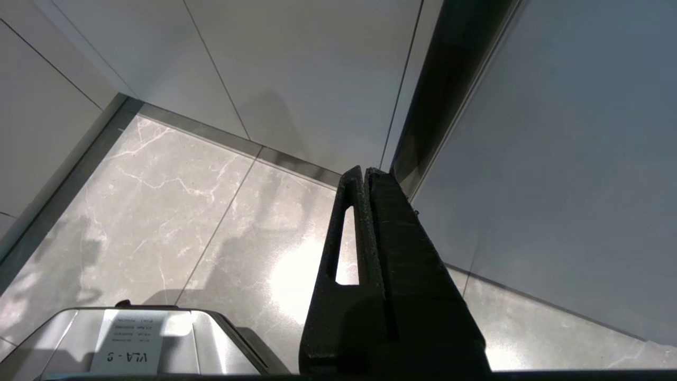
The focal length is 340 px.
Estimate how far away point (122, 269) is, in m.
0.814
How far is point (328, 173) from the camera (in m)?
0.908
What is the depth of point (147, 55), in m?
0.641
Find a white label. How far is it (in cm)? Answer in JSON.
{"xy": [130, 339], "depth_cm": 52.7}
